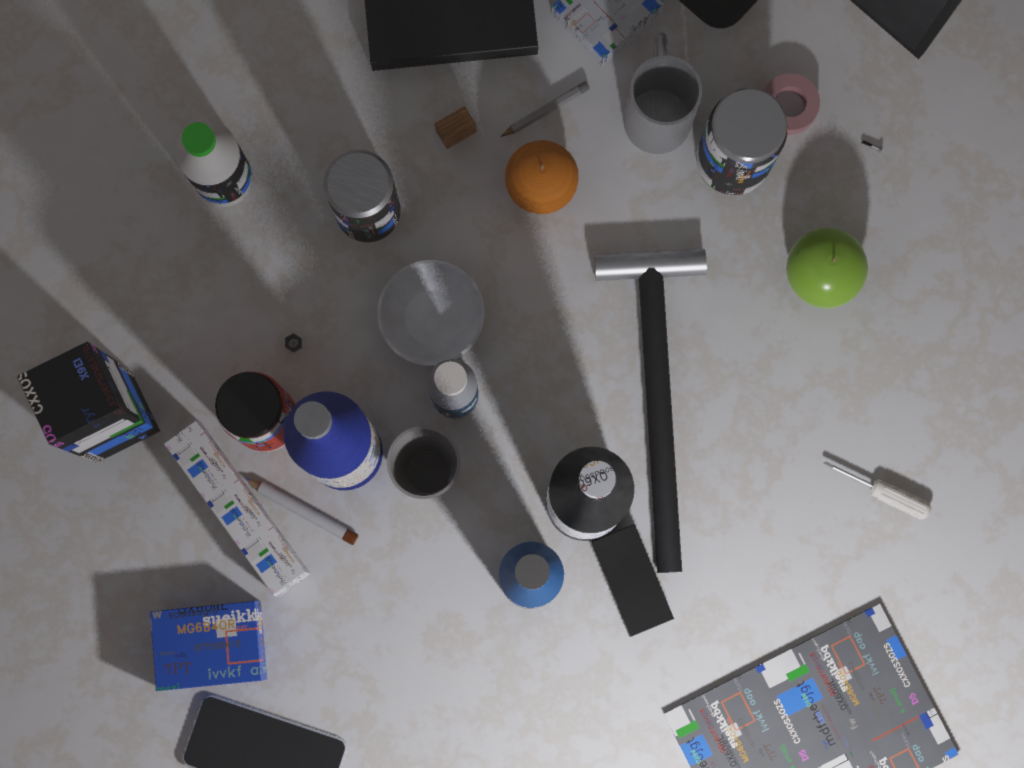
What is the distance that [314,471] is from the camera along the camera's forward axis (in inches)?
65.16

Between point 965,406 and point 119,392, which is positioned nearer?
point 119,392

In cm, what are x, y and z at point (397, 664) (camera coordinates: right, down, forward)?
(-11.2, 27.5, 182.2)

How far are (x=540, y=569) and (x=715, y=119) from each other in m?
0.466

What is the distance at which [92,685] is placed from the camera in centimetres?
182.0

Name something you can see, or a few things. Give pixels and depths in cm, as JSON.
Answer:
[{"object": "bottle", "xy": [531, 575], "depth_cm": 160.3}, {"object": "can", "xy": [362, 195], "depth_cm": 175.7}]

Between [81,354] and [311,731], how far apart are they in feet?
1.423

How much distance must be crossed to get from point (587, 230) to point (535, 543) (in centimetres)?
35.5

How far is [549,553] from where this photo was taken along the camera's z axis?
5.523 ft

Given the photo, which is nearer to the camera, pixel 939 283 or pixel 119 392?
pixel 119 392

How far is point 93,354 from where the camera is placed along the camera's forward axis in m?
1.667

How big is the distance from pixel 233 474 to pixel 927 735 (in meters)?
0.718

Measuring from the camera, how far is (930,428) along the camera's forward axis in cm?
185.1

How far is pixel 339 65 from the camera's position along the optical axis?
1900 mm

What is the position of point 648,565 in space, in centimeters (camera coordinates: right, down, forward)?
(13.2, 17.6, 180.6)

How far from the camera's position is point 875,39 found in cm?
190.2

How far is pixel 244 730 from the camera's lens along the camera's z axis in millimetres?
1806

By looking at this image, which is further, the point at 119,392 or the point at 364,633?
the point at 364,633
